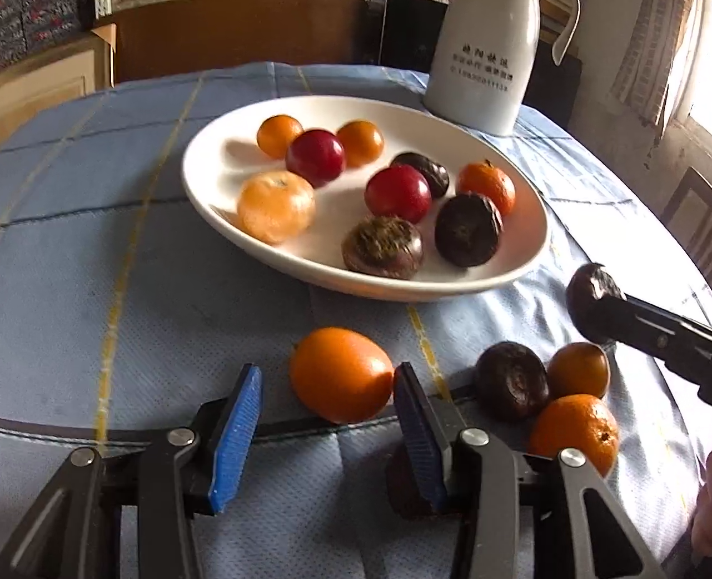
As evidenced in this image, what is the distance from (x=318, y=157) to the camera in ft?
0.69

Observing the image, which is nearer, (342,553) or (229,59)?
(342,553)

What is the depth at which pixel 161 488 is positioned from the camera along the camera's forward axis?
0.05 meters

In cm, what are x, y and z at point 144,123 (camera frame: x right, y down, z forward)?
(-23.5, -19.0, 29.9)

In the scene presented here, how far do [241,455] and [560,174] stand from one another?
47.1 cm

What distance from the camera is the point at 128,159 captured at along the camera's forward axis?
243mm

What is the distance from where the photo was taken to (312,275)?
138 mm

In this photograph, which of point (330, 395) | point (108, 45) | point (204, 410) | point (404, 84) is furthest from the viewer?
point (108, 45)

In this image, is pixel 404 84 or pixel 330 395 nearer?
pixel 330 395

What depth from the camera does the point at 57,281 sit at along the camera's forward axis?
0.15 m

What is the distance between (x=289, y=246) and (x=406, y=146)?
18.7 centimetres

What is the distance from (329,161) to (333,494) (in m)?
0.19

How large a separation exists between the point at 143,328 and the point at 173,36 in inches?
43.16

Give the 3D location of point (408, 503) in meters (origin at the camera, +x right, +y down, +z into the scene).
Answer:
(0.021, 0.079, 0.109)

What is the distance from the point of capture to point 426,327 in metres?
0.18

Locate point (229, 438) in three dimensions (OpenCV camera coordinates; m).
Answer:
(-0.032, 0.039, 0.078)

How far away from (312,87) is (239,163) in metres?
0.27

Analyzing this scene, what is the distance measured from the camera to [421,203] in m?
0.19

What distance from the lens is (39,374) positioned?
112mm

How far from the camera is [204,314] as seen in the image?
0.16 metres

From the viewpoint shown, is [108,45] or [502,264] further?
[108,45]

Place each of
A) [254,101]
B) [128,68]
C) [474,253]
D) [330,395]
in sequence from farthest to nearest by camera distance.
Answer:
[128,68], [254,101], [474,253], [330,395]

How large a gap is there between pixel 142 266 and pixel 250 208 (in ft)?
0.25
